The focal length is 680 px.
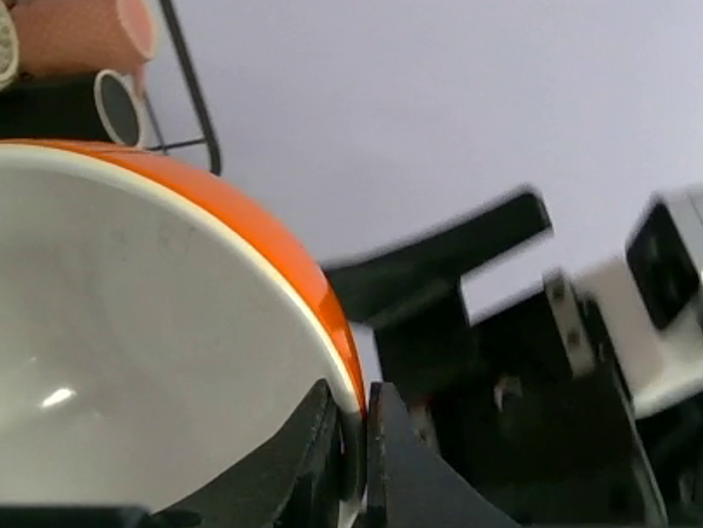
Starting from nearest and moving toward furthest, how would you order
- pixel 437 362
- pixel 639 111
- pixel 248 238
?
pixel 248 238 < pixel 437 362 < pixel 639 111

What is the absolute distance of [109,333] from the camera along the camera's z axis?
0.175 metres

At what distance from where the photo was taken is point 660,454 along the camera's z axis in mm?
304

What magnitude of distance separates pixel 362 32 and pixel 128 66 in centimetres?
25.3

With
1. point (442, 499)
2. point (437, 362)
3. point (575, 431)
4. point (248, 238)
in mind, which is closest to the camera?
point (442, 499)

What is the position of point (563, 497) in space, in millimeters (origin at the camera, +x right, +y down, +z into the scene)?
(74, 81, 228)

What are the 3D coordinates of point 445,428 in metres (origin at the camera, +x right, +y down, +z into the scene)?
(0.040, 0.070, 0.284)

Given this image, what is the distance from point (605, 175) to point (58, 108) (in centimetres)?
45.2

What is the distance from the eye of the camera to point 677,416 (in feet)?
0.977

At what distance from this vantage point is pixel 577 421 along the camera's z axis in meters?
0.245

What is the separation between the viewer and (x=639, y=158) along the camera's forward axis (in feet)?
1.976

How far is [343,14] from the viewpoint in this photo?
622mm

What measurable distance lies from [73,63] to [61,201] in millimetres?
318

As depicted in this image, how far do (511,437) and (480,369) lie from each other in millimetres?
31

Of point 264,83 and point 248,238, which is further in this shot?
point 264,83

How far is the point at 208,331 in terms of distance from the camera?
0.548 ft

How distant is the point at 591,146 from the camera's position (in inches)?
23.93

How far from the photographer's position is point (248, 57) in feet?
2.109

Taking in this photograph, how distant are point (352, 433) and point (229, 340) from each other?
0.215 ft

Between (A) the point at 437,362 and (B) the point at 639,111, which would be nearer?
(A) the point at 437,362

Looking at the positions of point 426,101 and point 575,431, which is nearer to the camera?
point 575,431

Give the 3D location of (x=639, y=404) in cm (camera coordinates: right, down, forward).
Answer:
(10.9, 5.3, 24.8)

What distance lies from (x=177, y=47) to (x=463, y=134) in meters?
0.262
